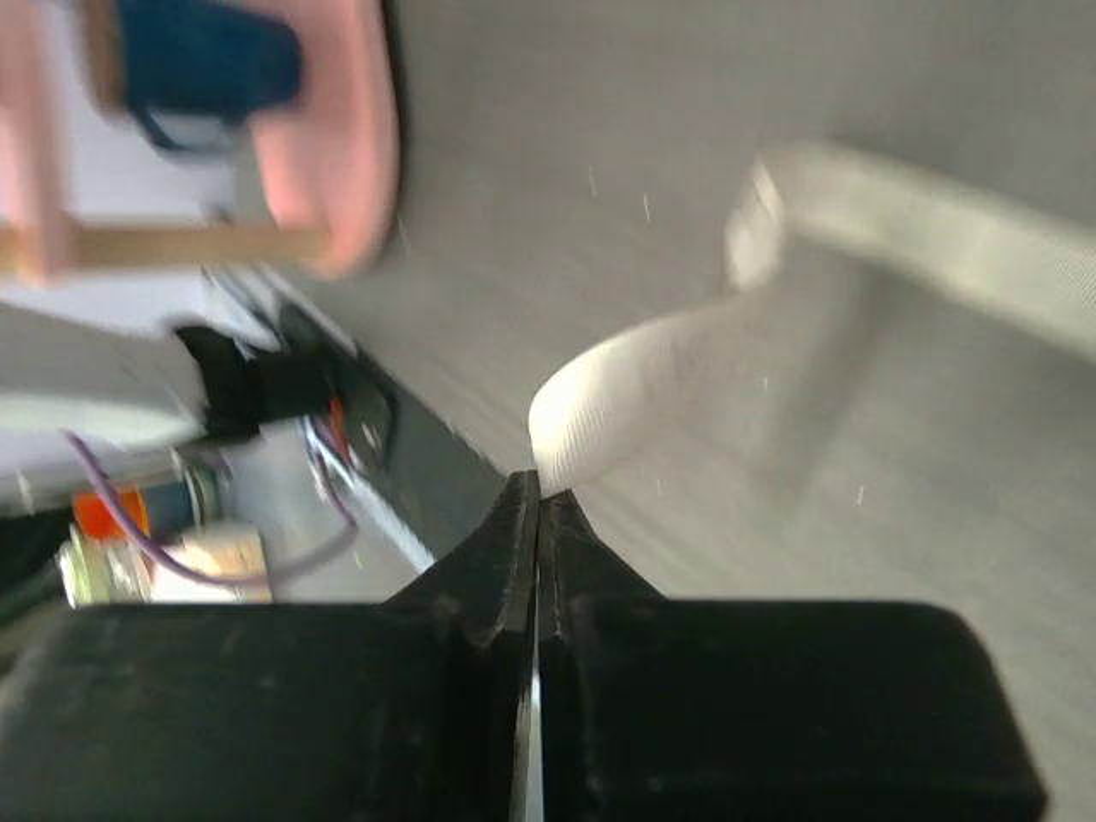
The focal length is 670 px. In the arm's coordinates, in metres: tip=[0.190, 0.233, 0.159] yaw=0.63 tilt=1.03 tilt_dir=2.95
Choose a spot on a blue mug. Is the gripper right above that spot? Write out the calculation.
Blue mug: pixel (199, 59)
Where the gripper would land: (837, 411)
Gap right in the picture ≈ -0.334 m
Gap up in the picture ≈ 0.168 m
Picture right, in the arm's axes = (cos(yaw), sin(yaw)) = (cos(0.63), sin(0.63)) = (0.808, 0.589)
Picture up, in the arm's axes = (-sin(yaw), cos(yaw)) = (-0.589, 0.808)
Move = gap right · picture right + gap up · picture up = -0.334 · (0.808, 0.589) + 0.168 · (-0.589, 0.808) = (-0.369, -0.061) m
New position = tip + move = (0.190, 0.233) + (-0.369, -0.061) = (-0.179, 0.172) m
Length of the move = √((-0.369)² + (-0.061)²) = 0.374 m
Lined up (within 0.02 m)? 0.374 ≥ 0.02, so no
